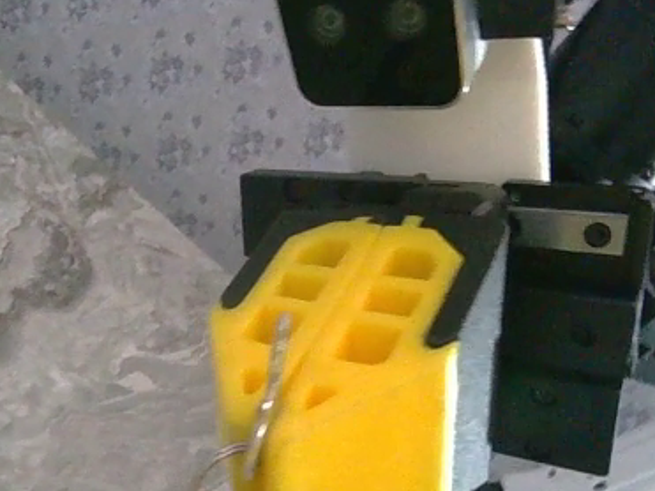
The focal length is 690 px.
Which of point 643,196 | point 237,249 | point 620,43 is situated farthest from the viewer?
point 237,249

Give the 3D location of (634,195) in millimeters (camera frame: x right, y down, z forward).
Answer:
(66, -10, 157)

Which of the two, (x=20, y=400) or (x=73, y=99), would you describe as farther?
(x=73, y=99)

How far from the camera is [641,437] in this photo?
1.481ft

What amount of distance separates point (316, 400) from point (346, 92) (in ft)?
0.25

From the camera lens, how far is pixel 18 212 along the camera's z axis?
58.9cm

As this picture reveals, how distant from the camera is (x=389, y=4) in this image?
0.478 feet

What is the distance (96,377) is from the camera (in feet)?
1.69

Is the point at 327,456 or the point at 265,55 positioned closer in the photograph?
the point at 327,456

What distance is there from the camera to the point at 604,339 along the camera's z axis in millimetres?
161

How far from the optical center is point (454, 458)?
120 millimetres

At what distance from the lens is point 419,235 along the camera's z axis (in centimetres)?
14.3

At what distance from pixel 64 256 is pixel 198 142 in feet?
0.73

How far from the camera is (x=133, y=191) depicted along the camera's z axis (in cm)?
74.6

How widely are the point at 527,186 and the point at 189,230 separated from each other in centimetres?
65.3

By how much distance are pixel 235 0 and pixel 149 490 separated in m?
0.48

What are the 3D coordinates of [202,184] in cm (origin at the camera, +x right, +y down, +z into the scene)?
(-14.0, -6.7, 76.8)

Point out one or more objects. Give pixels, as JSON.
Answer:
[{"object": "wire ring", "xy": [230, 479]}]
